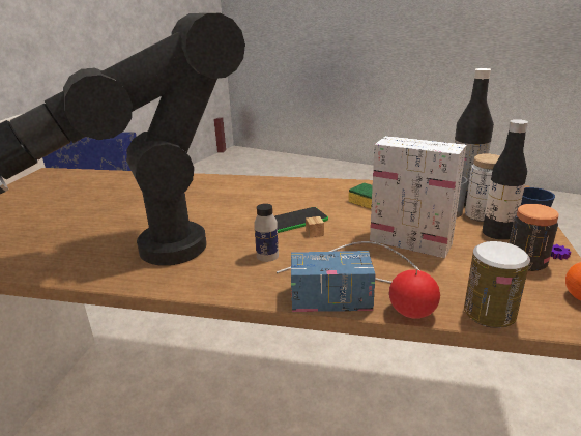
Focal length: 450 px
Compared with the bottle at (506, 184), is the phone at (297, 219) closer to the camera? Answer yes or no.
No.

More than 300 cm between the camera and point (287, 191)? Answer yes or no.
No.

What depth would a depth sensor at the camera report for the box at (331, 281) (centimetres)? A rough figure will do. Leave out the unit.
69

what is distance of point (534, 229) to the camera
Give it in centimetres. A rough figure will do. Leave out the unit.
76

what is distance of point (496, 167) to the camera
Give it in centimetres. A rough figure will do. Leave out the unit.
87

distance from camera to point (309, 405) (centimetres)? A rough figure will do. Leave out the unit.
146

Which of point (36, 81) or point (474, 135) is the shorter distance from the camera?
point (474, 135)

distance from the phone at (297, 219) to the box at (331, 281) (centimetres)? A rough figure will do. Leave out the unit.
33

